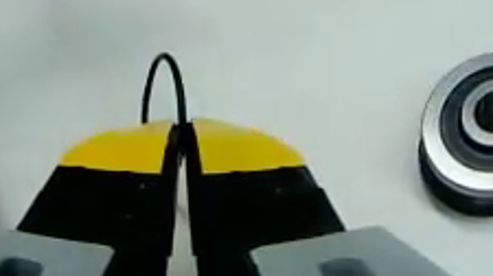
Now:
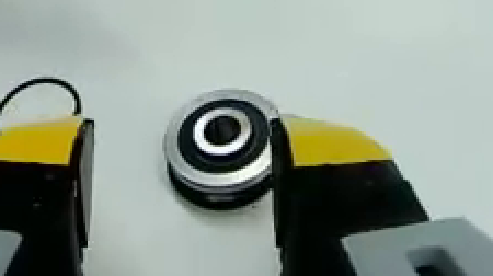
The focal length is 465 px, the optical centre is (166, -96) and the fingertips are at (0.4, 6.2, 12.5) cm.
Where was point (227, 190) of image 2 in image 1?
out of view
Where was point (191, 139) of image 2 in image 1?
[458, 125]
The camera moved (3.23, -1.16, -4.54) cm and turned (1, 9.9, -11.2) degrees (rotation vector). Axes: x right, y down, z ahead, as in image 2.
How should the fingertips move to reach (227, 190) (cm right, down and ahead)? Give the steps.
In image 1: out of view, so can't triangulate
Depth ≈ 12.6 cm
Right of the camera ≈ 1.9 cm
Down from the camera ≈ 9.0 cm
Offset = (right, down, depth) - fingertips = (1.9, 9.0, 12.6) - (0.4, 6.2, 12.5) = (1.5, 2.8, 0.1) cm
Is that point where the fingertips would close? no
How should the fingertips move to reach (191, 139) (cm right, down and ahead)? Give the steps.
In image 1: (458, 125)
Lens distortion: too large to triangulate
Depth ≈ 14.2 cm
Right of the camera ≈ 0.9 cm
Down from the camera ≈ 7.9 cm
Offset = (right, down, depth) - fingertips = (0.9, 7.9, 14.2) - (0.4, 6.2, 12.5) = (0.5, 1.7, 1.7) cm
Is that point where the fingertips would close? no
